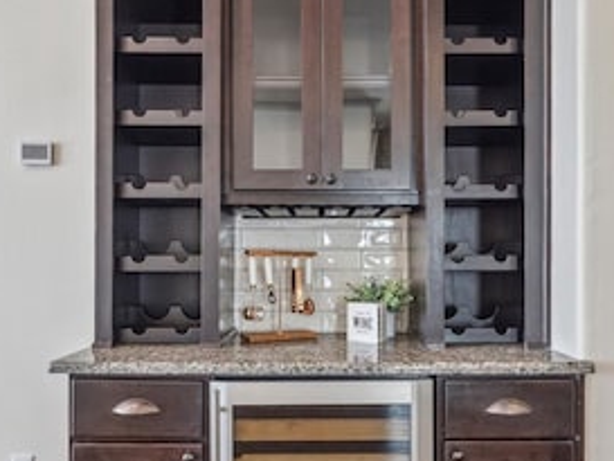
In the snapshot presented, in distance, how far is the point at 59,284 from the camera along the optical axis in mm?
2864

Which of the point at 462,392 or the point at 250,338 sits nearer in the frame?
the point at 462,392

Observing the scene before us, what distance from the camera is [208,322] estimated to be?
2.42 meters

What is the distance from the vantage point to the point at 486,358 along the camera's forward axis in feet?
6.95

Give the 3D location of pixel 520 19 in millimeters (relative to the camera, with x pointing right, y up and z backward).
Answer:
(682, 672, -2454)

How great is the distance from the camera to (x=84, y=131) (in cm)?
288

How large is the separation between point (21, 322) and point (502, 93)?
1916 millimetres

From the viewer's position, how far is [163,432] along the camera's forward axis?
205 centimetres

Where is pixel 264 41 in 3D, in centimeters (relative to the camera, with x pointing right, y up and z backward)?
(-13, 59, -244)

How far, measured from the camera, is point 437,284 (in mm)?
2366

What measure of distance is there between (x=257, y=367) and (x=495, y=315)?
0.90 m

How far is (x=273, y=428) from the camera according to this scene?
203 centimetres

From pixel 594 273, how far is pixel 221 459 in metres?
1.12

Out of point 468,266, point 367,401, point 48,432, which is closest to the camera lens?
point 367,401

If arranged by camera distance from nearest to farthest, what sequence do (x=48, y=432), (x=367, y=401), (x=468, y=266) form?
(x=367, y=401) → (x=468, y=266) → (x=48, y=432)

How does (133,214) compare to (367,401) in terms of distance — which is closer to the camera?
(367,401)

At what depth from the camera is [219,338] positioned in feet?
7.97

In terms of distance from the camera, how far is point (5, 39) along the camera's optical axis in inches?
113

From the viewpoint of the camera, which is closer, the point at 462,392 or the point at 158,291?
the point at 462,392

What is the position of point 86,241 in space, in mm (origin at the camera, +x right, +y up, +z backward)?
(-815, -44, -2872)

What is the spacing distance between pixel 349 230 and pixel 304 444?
99 centimetres

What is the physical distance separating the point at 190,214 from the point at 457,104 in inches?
40.2

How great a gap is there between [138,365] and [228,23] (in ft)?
3.60
